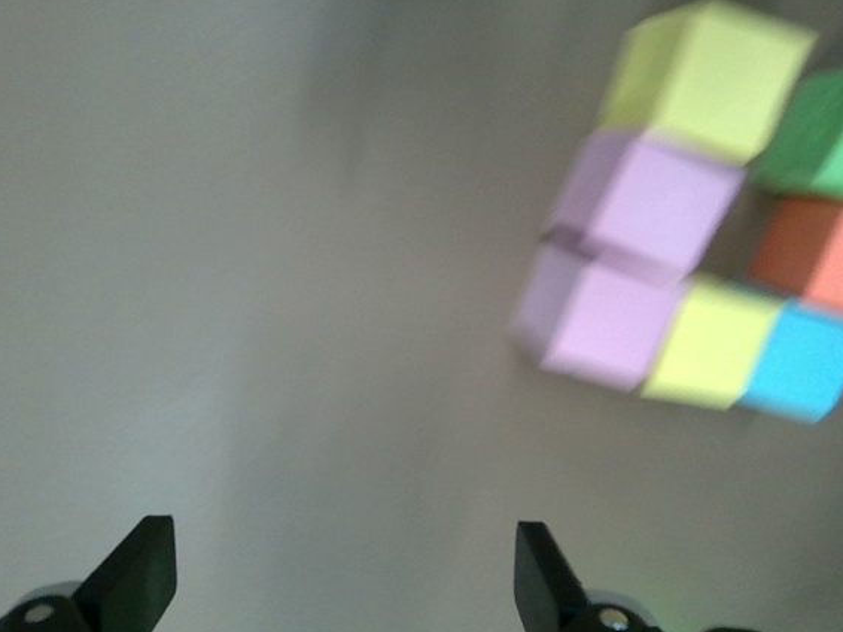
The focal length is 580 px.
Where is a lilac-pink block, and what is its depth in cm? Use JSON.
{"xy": [592, 322], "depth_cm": 31.2}
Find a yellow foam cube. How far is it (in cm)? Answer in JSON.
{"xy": [708, 69], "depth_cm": 27.5}
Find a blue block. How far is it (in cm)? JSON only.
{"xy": [806, 359], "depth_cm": 33.8}
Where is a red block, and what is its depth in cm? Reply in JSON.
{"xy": [803, 258], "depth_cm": 33.2}
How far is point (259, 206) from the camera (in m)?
0.33
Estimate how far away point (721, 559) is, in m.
0.46
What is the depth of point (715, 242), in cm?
36.9
